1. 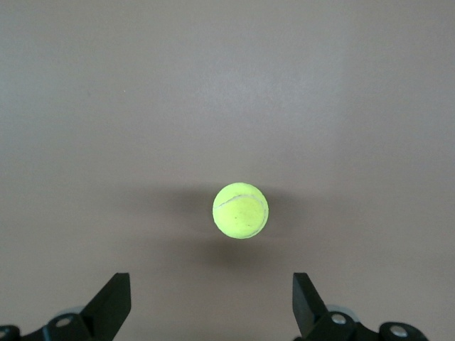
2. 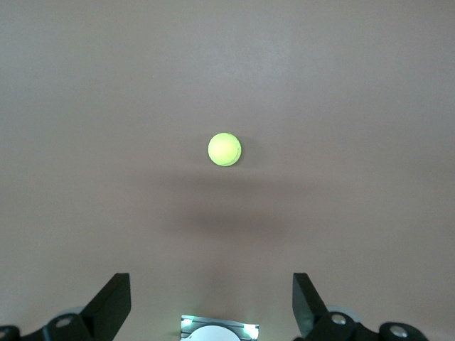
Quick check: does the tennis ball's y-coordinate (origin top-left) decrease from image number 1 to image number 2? yes
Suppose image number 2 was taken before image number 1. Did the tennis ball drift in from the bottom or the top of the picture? the top
